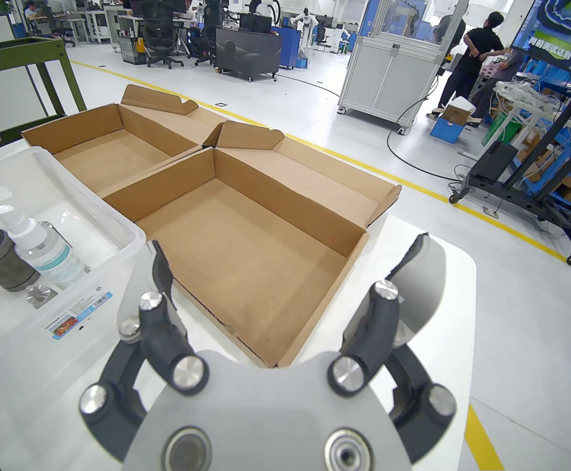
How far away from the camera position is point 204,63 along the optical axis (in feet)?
13.231

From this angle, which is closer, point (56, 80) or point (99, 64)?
point (56, 80)

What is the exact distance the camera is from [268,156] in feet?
1.623

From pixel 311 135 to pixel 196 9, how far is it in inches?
155.36

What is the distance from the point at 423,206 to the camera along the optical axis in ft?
5.183

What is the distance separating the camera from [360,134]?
7.840ft

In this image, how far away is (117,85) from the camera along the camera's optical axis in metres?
2.602

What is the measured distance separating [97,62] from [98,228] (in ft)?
16.648

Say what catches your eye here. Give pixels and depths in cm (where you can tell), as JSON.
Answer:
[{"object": "bin", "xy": [89, 223], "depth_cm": 34.7}, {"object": "bottle", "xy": [45, 254]}, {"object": "dark cylinder", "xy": [11, 268]}]

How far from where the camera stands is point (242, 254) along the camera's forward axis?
1.106 ft

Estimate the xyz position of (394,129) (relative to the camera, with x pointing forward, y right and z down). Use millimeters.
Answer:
(2670, 1494, -1258)

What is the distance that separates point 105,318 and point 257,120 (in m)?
2.378

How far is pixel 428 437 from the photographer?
54mm

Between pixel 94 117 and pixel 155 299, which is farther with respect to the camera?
pixel 94 117

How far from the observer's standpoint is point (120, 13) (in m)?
3.517

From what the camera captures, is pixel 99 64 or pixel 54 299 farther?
pixel 99 64

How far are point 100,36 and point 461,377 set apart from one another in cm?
736.9

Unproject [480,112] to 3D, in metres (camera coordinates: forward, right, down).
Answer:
(3.175, 3.305, -1.865)
